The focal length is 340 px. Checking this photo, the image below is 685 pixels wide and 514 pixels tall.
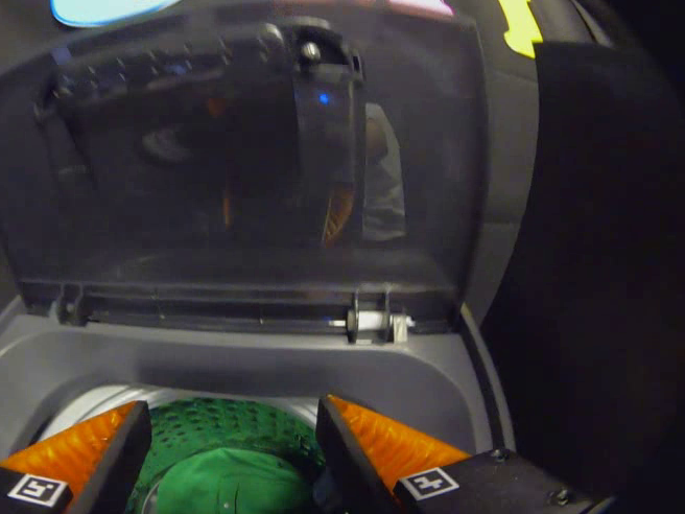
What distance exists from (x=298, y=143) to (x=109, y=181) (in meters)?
0.129

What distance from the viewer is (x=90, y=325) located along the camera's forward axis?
224mm

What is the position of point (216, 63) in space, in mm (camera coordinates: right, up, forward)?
(-60, 128, 156)

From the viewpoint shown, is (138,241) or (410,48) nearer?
(410,48)

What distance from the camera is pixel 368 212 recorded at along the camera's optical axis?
21.8 centimetres

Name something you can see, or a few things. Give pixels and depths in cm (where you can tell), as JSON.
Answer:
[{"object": "clothes", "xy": [236, 513]}, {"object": "drum", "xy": [226, 419]}, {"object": "washing machine", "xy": [17, 382], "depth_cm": 17.4}]

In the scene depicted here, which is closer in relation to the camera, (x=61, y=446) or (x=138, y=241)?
(x=61, y=446)

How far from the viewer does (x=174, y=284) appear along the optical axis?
0.755 ft

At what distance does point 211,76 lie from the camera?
0.525ft

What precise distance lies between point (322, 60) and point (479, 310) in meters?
0.790

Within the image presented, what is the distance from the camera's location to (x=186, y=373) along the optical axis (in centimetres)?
24.3

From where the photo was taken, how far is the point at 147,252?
0.215m

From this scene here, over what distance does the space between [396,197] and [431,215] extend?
0.029 meters

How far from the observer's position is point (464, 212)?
223mm

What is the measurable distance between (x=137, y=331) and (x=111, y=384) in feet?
0.327

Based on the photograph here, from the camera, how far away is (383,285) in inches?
9.64

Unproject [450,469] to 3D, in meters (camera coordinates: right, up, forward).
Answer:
(0.038, -0.067, 0.078)

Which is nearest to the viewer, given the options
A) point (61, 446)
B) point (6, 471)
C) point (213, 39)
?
point (6, 471)
